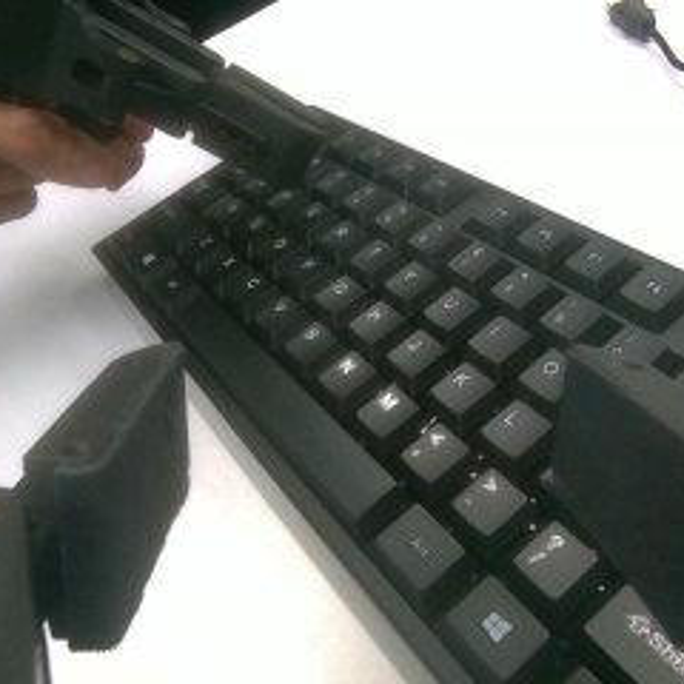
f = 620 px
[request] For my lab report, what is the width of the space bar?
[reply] 0.017 m
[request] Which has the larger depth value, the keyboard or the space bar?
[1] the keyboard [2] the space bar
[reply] [1] the keyboard
